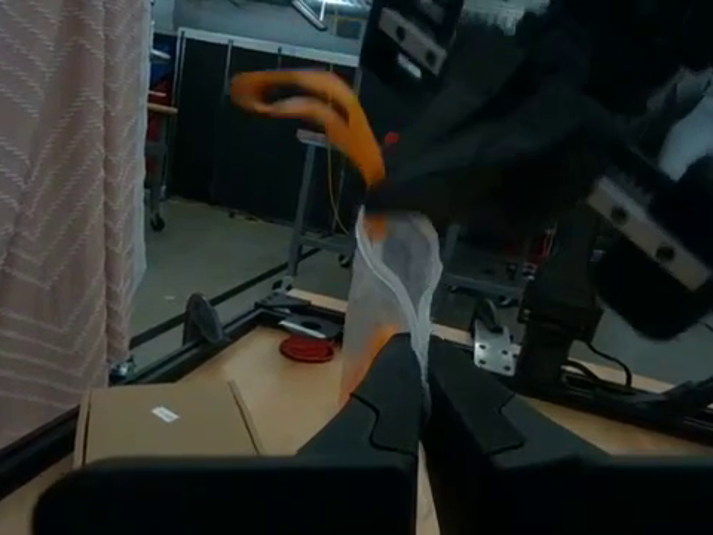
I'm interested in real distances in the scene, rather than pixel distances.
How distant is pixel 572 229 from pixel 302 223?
240.3cm

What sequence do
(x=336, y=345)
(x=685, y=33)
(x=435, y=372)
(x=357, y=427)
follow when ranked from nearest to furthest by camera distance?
(x=357, y=427)
(x=435, y=372)
(x=685, y=33)
(x=336, y=345)

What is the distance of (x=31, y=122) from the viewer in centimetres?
92.5

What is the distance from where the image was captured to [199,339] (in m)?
0.519

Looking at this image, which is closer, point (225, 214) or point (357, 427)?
point (357, 427)

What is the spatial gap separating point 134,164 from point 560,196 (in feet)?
4.238

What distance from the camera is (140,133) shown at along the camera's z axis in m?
1.273

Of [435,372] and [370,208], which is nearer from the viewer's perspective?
[435,372]

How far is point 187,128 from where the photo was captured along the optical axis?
4641mm

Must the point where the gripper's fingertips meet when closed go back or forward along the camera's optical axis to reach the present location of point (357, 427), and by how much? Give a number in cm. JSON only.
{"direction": "back", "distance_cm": 4.5}

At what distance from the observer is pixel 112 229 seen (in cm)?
117.8

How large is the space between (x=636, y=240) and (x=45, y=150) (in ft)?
3.706

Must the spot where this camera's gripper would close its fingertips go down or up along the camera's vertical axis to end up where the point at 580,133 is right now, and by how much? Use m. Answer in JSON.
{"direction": "up", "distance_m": 0.064}

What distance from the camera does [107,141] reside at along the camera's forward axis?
1.119 meters

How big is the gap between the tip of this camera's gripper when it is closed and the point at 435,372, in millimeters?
25

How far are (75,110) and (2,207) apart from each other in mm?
258

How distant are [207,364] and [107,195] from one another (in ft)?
2.684

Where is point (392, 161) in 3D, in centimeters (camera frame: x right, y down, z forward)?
(1.1, -3.1, 14.3)

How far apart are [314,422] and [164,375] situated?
0.474 ft

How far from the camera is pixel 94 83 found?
103.4cm

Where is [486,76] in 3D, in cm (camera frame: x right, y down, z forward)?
(4.6, -6.7, 16.8)

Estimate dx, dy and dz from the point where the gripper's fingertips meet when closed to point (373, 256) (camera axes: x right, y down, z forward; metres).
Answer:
(-0.010, -0.023, 0.017)

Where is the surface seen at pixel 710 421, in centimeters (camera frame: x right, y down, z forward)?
(42.2, 18.3, 54.8)

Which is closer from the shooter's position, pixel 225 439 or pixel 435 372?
pixel 435 372

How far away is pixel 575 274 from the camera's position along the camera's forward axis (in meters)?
0.537

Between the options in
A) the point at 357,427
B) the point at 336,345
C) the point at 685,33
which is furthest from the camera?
the point at 336,345

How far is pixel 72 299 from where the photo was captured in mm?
1101
